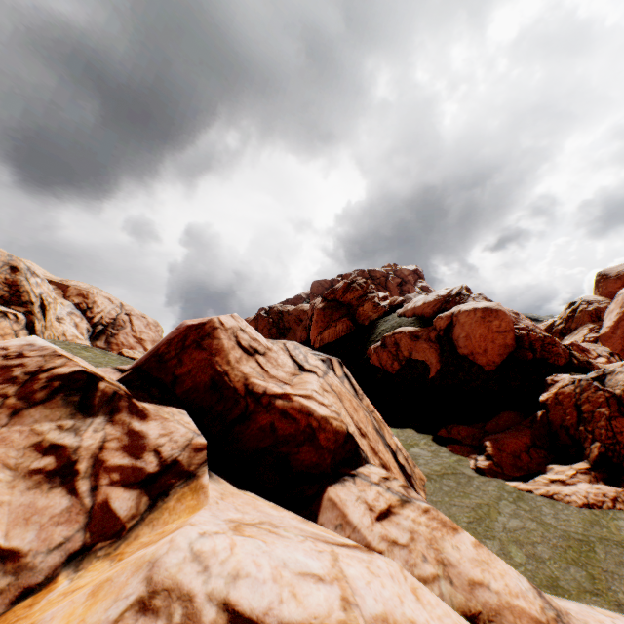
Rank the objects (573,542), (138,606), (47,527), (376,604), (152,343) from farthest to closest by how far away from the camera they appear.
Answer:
(152,343) → (573,542) → (47,527) → (376,604) → (138,606)

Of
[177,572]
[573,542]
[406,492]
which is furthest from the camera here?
[573,542]

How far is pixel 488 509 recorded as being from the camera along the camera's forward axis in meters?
13.2

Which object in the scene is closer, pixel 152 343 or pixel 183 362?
pixel 183 362

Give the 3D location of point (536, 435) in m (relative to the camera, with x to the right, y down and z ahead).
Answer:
(12.91, 7.08, 17.92)

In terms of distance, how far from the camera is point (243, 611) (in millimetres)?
3029

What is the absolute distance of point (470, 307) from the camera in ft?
85.1

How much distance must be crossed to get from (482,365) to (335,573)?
2407 cm

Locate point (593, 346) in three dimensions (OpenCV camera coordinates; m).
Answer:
(32.94, 4.05, 36.53)

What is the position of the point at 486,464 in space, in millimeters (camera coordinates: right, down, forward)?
(9108, 7985, 16328)

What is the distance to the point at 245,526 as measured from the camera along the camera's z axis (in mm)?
4477

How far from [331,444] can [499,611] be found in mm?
4700

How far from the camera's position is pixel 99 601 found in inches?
121

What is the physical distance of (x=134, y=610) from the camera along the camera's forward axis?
283 cm

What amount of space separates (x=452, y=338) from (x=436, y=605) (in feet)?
83.3

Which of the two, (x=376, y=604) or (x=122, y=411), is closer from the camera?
(x=376, y=604)

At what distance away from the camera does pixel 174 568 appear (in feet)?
10.7

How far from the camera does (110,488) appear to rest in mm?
5445

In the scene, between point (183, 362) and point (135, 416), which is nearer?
point (135, 416)

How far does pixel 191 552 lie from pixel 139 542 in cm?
195

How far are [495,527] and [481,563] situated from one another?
6.74m

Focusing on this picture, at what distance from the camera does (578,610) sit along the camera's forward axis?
701 cm

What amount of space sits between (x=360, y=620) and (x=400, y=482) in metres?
6.45
